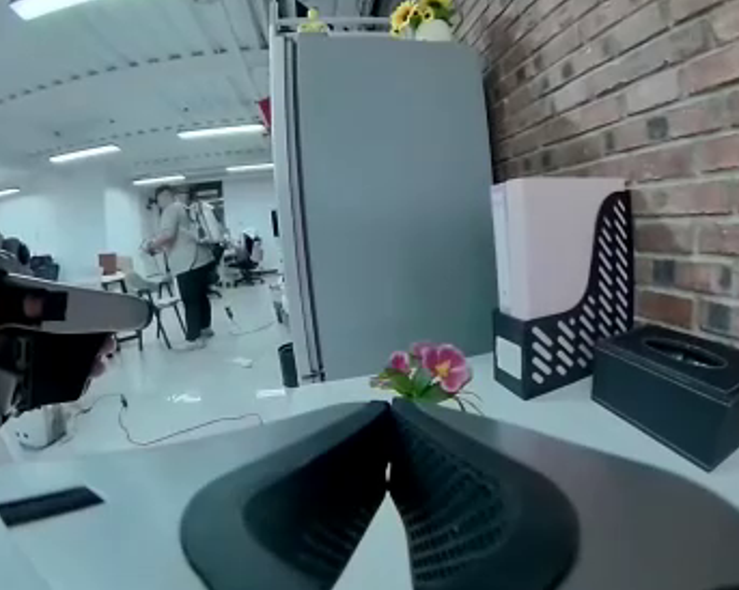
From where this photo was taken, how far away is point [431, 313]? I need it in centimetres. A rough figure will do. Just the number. 82
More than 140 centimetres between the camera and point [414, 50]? no
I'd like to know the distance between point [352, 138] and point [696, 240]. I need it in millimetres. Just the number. 704
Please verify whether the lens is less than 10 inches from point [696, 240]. no
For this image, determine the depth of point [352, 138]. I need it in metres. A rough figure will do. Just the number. 0.70
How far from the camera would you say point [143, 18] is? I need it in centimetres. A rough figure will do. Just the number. 184
